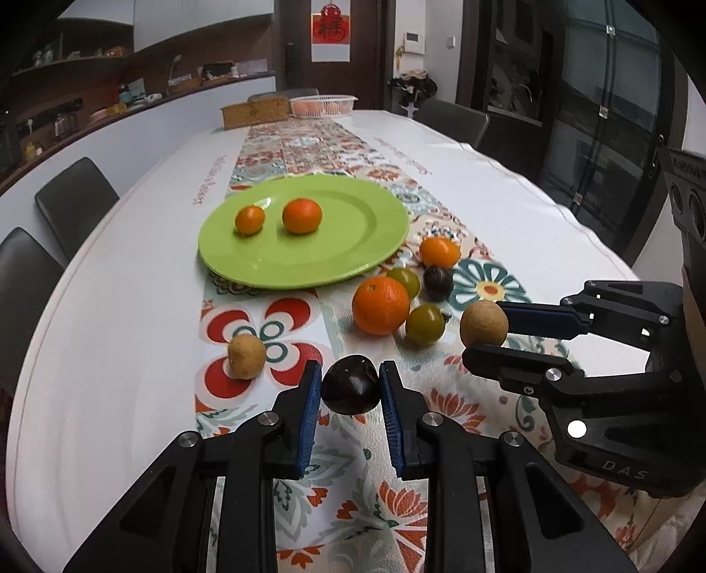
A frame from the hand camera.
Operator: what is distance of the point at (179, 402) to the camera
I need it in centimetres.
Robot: The point at (179, 402) sits 14.6 cm from the camera.
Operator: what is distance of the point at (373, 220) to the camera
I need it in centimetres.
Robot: The point at (373, 220) sits 27.6 cm from the camera.
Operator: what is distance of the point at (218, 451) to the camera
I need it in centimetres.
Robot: The point at (218, 451) sits 6.6 cm from the camera.
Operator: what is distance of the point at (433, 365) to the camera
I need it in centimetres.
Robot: The point at (433, 365) sits 17.2 cm from the camera.
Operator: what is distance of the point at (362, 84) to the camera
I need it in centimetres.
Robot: The point at (362, 84) sits 184.0 cm from the camera.
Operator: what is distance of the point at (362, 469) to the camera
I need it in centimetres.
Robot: The point at (362, 469) sits 12.6 cm from the camera.
